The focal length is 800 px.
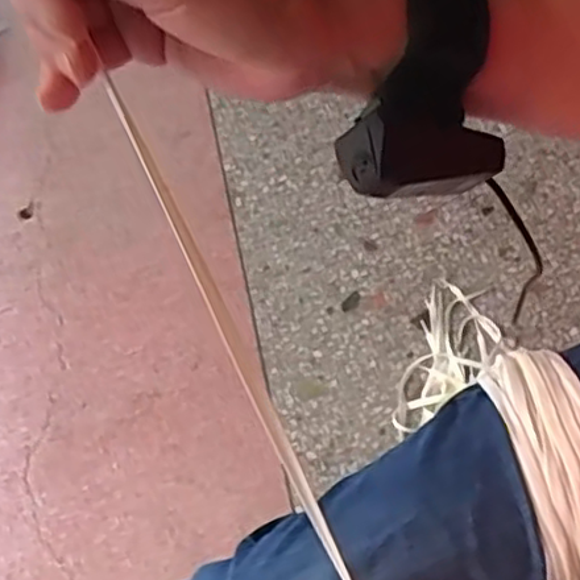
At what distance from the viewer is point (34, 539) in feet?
3.347

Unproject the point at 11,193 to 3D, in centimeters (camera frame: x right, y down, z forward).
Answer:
(-43.4, -15.5, 137.4)

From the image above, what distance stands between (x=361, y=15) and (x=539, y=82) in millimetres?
89

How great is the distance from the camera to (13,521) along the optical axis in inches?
40.90

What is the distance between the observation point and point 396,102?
30.7 cm

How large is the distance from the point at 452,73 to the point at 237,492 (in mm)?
742

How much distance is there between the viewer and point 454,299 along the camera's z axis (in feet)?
3.422

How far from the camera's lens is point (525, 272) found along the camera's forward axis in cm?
106.7

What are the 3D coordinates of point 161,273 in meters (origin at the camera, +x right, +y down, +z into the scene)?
(-0.174, -0.023, 1.179)

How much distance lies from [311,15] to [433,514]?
30.4cm

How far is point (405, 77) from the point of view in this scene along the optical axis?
12.10 inches

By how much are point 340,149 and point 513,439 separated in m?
0.241

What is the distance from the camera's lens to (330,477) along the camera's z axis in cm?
95.4

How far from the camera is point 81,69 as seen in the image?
0.284m

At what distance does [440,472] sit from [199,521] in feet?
1.754

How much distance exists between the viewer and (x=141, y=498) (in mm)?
1000

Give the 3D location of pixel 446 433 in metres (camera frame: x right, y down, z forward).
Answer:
(0.102, 0.092, 0.506)
